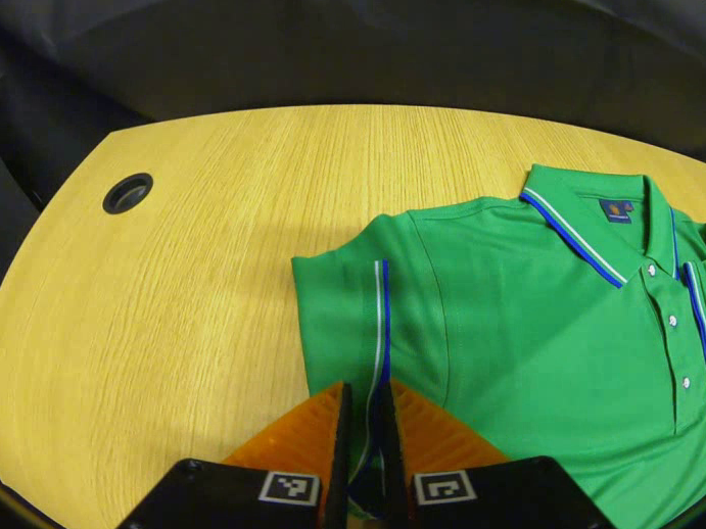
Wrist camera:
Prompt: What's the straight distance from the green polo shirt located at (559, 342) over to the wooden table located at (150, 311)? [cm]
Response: 24 centimeters

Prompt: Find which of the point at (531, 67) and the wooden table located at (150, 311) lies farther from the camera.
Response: the point at (531, 67)

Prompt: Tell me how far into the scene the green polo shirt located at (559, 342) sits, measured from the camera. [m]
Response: 0.15 meters

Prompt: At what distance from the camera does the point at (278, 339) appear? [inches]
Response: 6 inches

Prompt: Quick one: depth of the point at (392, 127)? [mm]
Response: 288 millimeters

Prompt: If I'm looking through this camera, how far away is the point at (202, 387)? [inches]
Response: 6 inches

